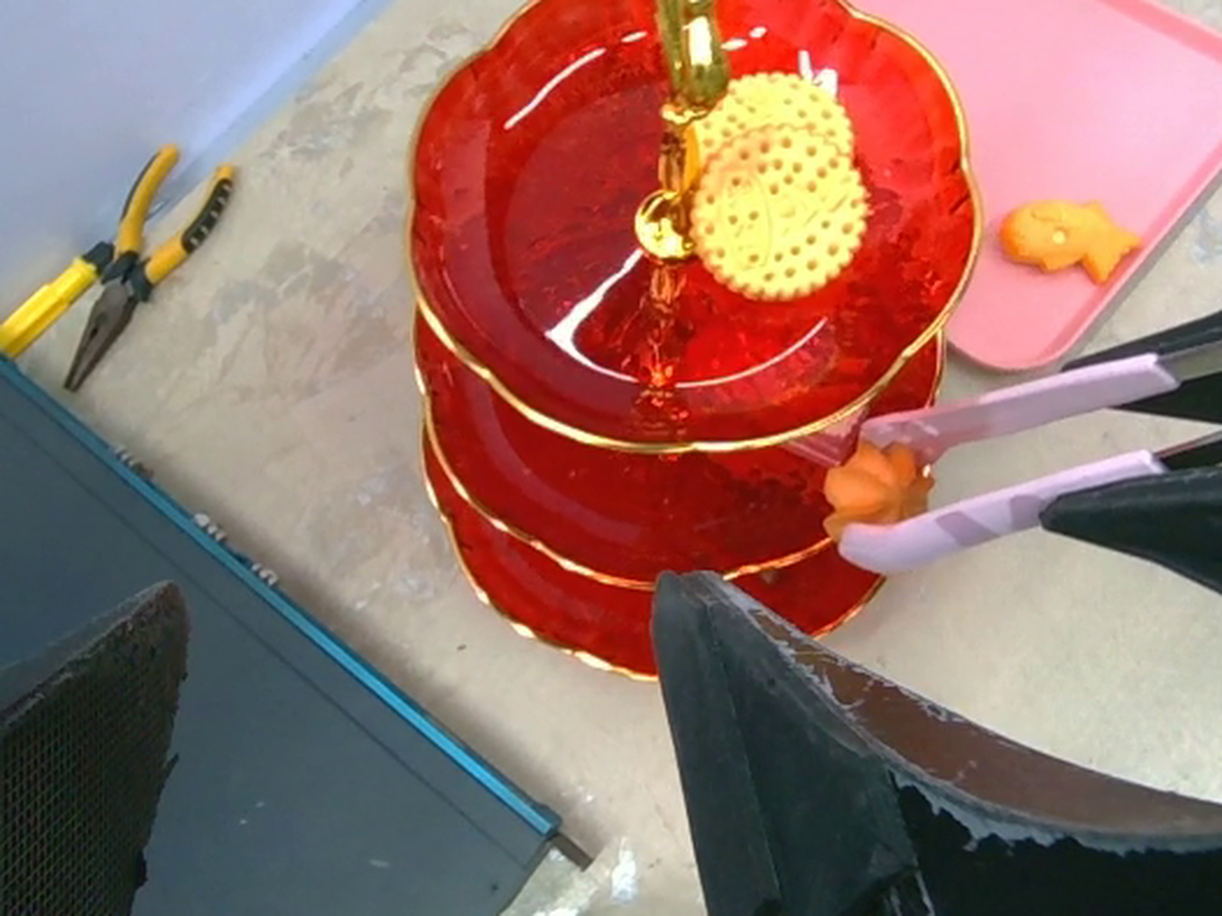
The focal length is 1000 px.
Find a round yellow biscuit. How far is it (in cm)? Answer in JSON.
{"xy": [777, 200], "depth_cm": 27.4}
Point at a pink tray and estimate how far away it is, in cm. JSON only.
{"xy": [1118, 98], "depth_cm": 51.3}
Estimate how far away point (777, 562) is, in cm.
34.5
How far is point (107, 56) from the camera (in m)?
0.560
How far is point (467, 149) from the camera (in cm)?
29.4
